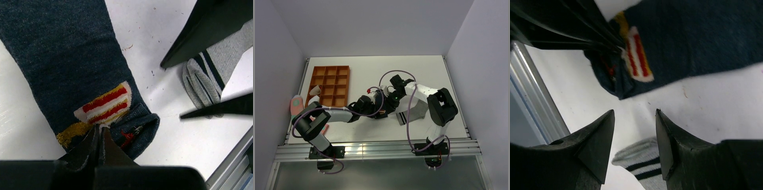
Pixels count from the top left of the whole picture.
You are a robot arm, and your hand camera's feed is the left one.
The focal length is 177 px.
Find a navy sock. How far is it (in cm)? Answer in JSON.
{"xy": [66, 63], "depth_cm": 12.7}
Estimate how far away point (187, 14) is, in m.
0.194
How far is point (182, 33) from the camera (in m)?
0.116
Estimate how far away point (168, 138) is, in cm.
20.2
